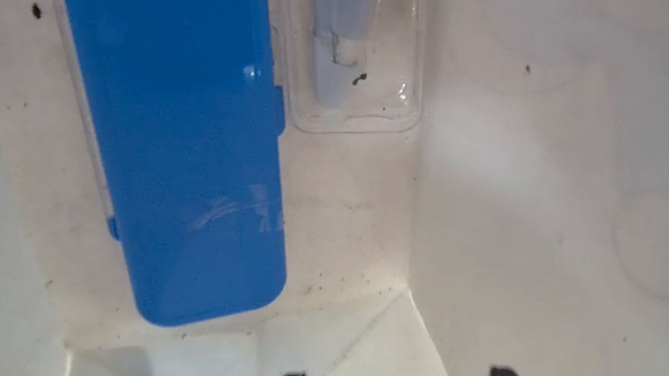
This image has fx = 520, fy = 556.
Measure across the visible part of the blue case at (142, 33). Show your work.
True size ≈ 5.9 cm
Edge pixels: (74, 43), (268, 16)
Apparent size = √((268 − 74)² + (43 − 16)²) = 196 px
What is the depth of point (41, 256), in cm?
20.3
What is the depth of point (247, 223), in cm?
21.6
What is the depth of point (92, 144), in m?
0.185
